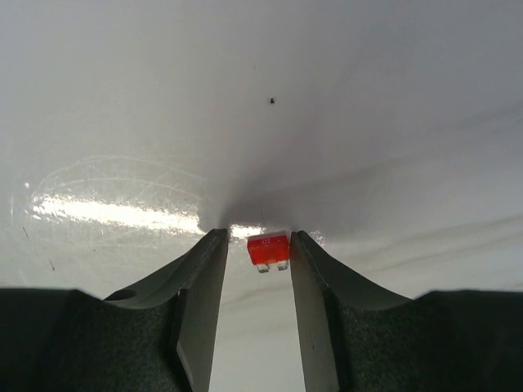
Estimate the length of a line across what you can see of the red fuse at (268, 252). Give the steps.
Physical size ≈ 1.5 cm
Edge pixels: (266, 233), (270, 265)
Size in pixels = sqrt((270 - 266)^2 + (265 - 233)^2) = 32 px
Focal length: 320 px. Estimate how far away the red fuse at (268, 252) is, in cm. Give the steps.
Depth = focal length * physical size / size in pixels = 320 * 1.5 / 32 = 15.0 cm
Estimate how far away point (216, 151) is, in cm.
13.3
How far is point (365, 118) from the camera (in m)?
0.13
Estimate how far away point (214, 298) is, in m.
0.11
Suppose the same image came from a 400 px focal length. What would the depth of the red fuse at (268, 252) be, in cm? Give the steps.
Depth = focal length * physical size / size in pixels = 400 * 1.5 / 32 = 18.8 cm
